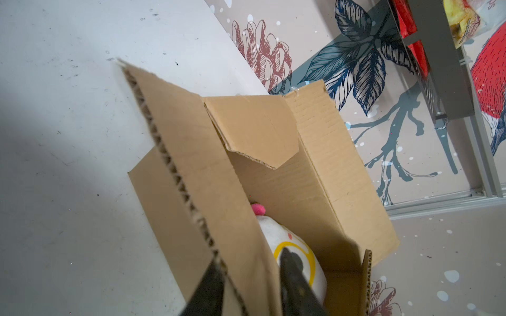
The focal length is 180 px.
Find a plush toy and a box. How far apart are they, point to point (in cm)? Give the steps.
Plush toy: pixel (280, 237), depth ≈ 22.0 cm
Box: pixel (266, 149), depth ≈ 14.7 cm
Offset in the image plane ≈ 10.3 cm
Depth offset = 22.0 − 14.7 = 7.3 cm
Total distance = √(offset in the image plane² + depth offset²) = √(10.3² + 7.3²) = 12.6 cm
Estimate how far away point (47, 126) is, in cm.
18.0
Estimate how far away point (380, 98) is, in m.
0.54
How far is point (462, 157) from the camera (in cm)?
55.1
